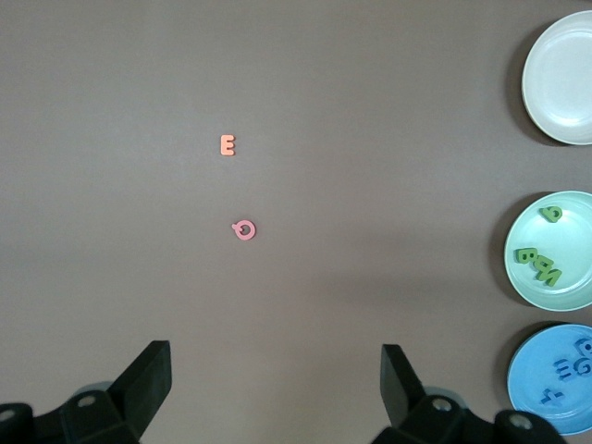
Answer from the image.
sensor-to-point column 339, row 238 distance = 59.7 cm.
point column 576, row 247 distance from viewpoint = 59.1 cm.
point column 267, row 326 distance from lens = 61.3 cm.
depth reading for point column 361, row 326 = 61.3 cm.
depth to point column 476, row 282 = 60.5 cm.
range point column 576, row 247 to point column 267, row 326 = 53.4 cm.
